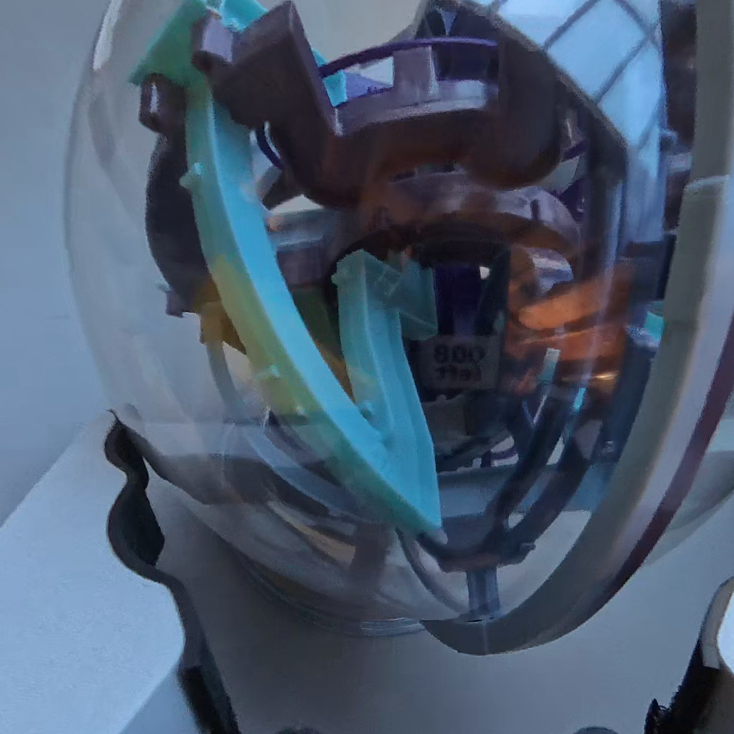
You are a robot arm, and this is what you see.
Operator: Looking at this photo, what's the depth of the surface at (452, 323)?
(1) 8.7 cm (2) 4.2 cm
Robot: 1
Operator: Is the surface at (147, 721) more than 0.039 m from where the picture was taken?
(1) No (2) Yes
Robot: 2
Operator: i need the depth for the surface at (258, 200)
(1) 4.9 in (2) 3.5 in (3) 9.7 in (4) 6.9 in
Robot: 2
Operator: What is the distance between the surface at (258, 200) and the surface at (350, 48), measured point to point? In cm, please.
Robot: 2.5 cm
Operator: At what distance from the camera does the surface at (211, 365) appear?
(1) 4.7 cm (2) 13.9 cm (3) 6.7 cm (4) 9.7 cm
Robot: 4
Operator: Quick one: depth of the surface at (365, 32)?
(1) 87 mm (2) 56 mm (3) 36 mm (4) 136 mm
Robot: 1
